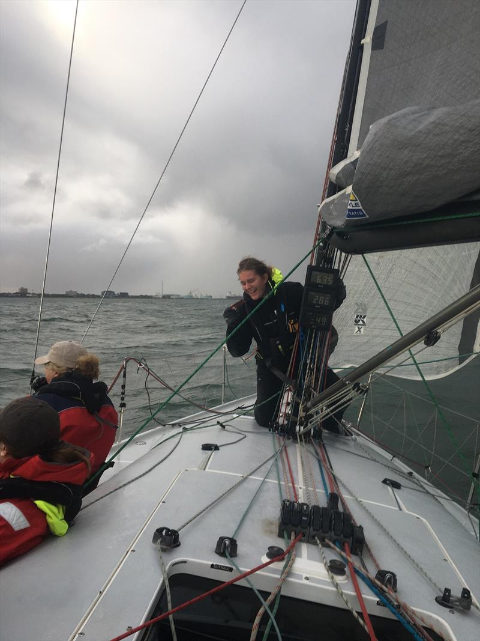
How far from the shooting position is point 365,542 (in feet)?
4.40

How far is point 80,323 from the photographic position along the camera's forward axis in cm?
1825

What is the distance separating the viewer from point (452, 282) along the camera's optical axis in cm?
340

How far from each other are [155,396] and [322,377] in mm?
4030

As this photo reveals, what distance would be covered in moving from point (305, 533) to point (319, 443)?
3.93 ft

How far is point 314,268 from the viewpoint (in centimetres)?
221

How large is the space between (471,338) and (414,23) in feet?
7.80

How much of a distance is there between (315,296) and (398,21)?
1.59 meters

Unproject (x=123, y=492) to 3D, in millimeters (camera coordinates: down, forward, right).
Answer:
(741, 1668, -501)

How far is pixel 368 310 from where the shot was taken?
414 cm

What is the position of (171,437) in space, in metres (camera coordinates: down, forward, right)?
(0.74, 2.46, -0.43)

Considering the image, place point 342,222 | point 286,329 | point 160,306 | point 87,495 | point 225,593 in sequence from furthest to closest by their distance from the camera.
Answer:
1. point 160,306
2. point 286,329
3. point 87,495
4. point 342,222
5. point 225,593

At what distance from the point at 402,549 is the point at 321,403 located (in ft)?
2.43

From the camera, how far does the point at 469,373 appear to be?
9258 millimetres

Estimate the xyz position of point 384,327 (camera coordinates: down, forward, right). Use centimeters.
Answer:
(8, 416, 156)

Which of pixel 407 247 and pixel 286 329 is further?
pixel 286 329

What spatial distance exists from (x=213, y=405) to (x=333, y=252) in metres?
4.09

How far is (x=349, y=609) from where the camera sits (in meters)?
1.06

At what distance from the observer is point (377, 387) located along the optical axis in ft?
25.1

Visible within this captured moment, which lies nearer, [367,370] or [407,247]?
[407,247]

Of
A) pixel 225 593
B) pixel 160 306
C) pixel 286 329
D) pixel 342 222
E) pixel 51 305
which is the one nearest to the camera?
pixel 225 593

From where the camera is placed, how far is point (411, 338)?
4.34ft
